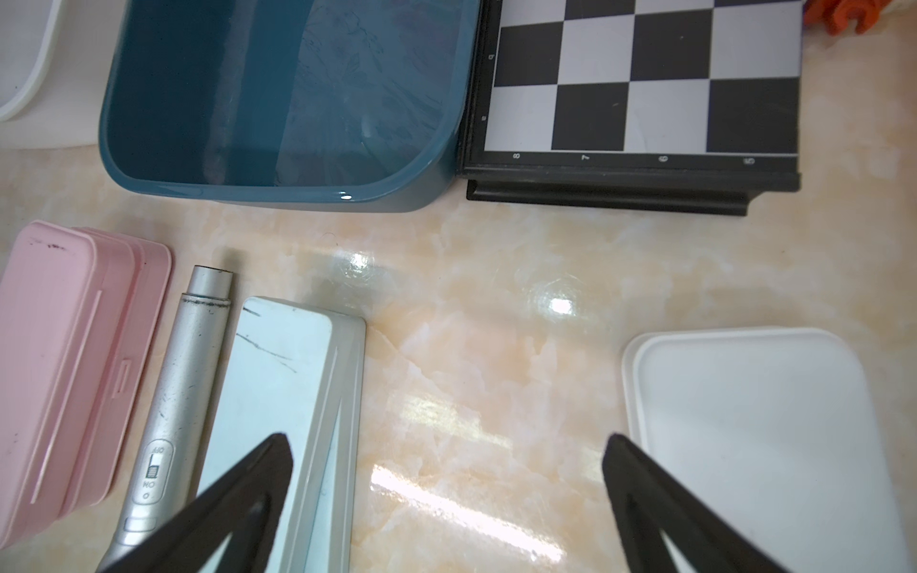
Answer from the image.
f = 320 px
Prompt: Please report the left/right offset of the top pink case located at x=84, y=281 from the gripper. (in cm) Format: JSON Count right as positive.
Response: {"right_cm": -25.1}

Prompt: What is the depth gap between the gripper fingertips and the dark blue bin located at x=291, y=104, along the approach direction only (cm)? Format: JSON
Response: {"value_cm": 22.8}

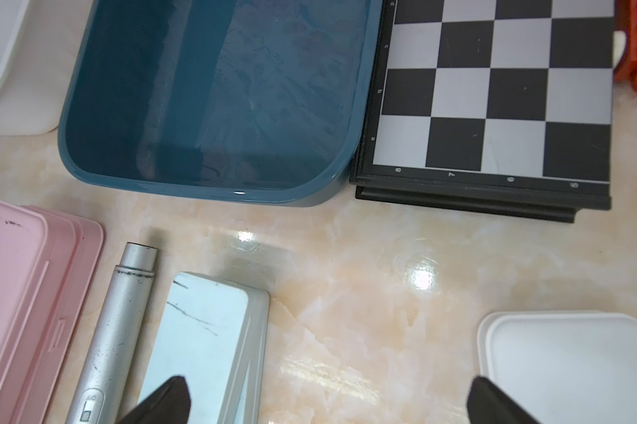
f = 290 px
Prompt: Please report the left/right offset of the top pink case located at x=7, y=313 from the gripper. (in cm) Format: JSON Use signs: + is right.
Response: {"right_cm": -25.9}

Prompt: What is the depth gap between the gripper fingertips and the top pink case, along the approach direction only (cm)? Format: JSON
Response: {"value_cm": 11.4}

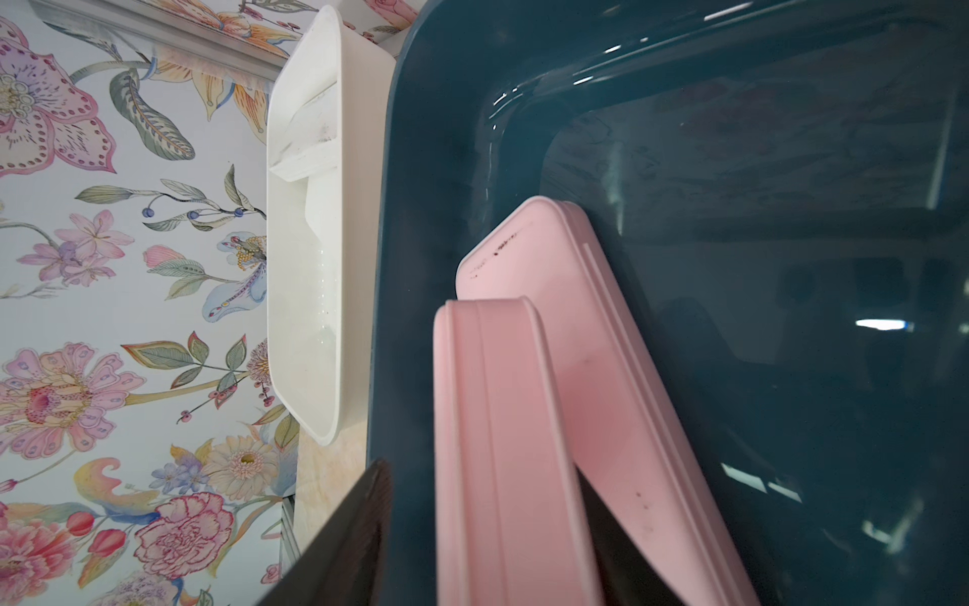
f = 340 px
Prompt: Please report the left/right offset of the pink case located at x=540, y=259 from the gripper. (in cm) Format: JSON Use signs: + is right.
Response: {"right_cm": 3.0}

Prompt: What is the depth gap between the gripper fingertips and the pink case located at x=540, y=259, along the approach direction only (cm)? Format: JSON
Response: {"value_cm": 8.4}

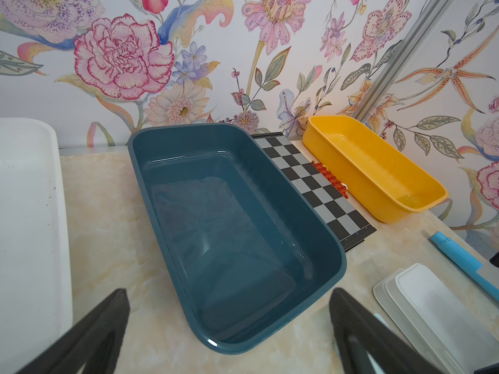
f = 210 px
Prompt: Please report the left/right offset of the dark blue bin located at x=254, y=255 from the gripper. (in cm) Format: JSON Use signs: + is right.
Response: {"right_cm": 4.0}

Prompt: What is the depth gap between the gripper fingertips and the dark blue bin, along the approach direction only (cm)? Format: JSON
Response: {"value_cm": 19.3}

